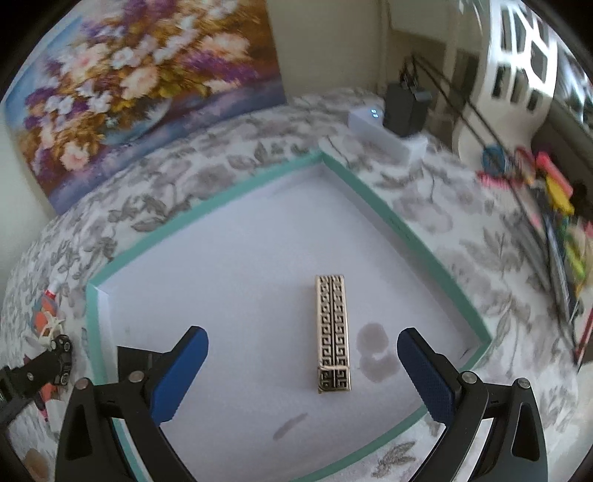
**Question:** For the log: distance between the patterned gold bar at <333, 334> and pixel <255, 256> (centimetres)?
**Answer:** About 9.3 cm.

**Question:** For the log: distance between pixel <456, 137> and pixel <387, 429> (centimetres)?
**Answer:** About 37.1 cm.

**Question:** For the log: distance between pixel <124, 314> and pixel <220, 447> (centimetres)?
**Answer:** About 15.4 cm.

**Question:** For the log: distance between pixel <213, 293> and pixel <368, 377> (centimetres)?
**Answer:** About 13.6 cm.

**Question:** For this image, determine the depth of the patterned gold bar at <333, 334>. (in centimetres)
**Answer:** I'd say 13.9 cm.

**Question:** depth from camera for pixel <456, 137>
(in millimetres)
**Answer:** Somewhere near 245 mm.

